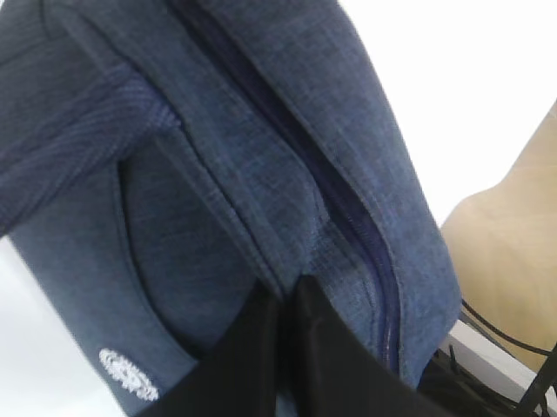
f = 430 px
Quick check: how far is the spot at pixel column 506, row 380 from the spot at pixel column 502, row 130? Answer in centimeters.
Answer:
35.7
What's the depth to the spot at pixel column 251, row 388? Answer in centimeters.
Answer:
6.8
What depth would a depth sensor at the camera report for the spot at pixel column 508, row 48? Answer in centimeters.
Answer:
46.8
distance camera the spot at pixel column 341, row 365
Answer in centimeters.
Answer:
7.5
Compare the depth of the spot at pixel column 502, row 130 and the spot at pixel column 30, row 340. Which is farther?
Answer:
spot at pixel column 502, row 130
Identify the one closer to the camera: the spot at pixel column 506, row 380 or the spot at pixel column 437, row 142.
Answer:
spot at pixel column 437, row 142
